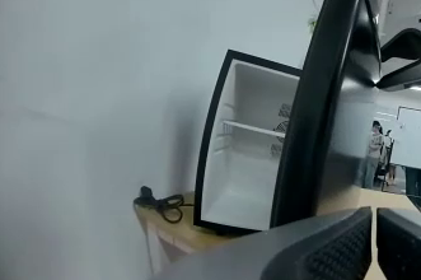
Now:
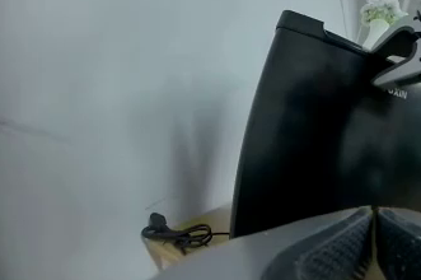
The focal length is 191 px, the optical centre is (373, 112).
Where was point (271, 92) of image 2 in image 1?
moved
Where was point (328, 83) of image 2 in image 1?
moved
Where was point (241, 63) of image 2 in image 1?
[212, 73]
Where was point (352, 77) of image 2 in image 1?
moved
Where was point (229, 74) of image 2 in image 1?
[203, 83]
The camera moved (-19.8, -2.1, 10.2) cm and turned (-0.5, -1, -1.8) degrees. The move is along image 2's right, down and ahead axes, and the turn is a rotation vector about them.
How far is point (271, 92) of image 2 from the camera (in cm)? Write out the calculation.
In image 1: it moved, so can't triangulate
Depth by eye ≈ 23.7 cm
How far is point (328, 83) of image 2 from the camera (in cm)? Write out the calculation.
In image 1: it moved, so can't triangulate
Depth by eye ≈ 27.6 cm
